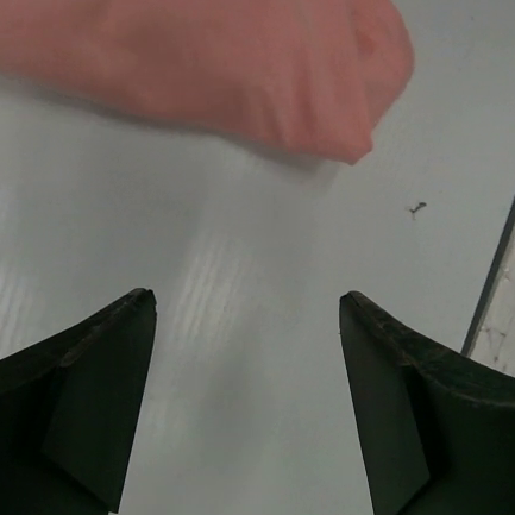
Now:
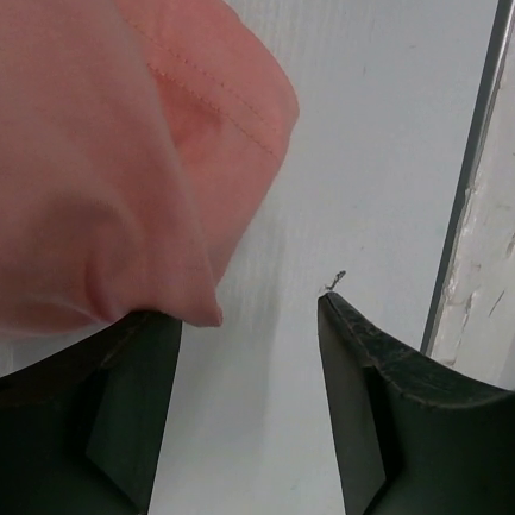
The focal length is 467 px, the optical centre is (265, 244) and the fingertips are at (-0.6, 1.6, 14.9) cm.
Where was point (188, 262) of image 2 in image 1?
[353, 112]
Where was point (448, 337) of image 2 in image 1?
[502, 309]
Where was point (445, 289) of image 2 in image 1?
[502, 268]
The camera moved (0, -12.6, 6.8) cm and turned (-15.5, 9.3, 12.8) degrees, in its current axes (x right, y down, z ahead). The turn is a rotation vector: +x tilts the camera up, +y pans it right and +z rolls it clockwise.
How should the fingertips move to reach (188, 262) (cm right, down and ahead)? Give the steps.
In image 1: (353, 112)
Lens distortion: small
Corrected for the turn = (353, 112) rotated by (15.5, -9.3, -12.8) degrees = (233, -46)
Disparity in y = -46 − 262 = -308 px
Pixels from centre = -46 − 244 = -290 px
Depth = (focal length × move down − pixels from centre × move ahead) / disparity = (467 × (-12.6) − (-290) × 6.8) / (-308) = (-5884.2 − (-1972)) / (-308) = -3912.2 / (-308) = 12.7 cm
Right of the camera = (x − centre x) × depth / focal length = (188 − 265) × 12.7 / 467 = -2.1 cm
Down from the camera = (y − centre y) × depth / focal length = (262 − 244) × 12.7 / 467 = 0.5 cm
From the fingertips = (right, down, depth) − fingertips = (-2.1, 0.5, 12.7) − (-0.6, 1.6, 14.9) = (-1.5, -1.1, -2.2) cm
Would closing now pinch that exact spot? no
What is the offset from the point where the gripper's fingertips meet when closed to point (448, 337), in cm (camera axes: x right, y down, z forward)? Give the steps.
In image 1: (502, 309)
Lens distortion: small
Corrected for the turn = (502, 309) rotated by (15.5, -9.3, -12.8) degrees = (410, 139)
Disparity in y = 139 − 337 = -198 px
Pixels from centre = 139 − 244 = -105 px
Depth = (focal length × move down − pixels from centre × move ahead) / disparity = (467 × (-12.6) − (-105) × 6.8) / (-198) = (-5884.2 − (-714)) / (-198) = -5170.2 / (-198) = 26.1 cm
Right of the camera ≈ 10.4 cm
Down from the camera ≈ 5.2 cm
From the fingertips = (right, down, depth) − fingertips = (10.4, 5.2, 26.1) − (-0.6, 1.6, 14.9) = (11.0, 3.6, 11.2) cm
Would closing now pinch that exact spot? no
